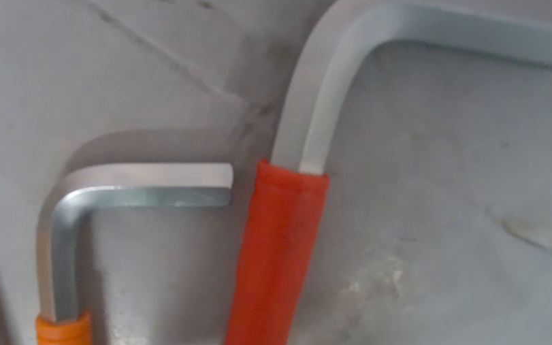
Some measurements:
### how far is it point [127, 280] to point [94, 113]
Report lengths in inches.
Approximately 1.4 inches.

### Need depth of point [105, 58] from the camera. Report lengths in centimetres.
Point [105, 58] sits about 8.9 centimetres away.

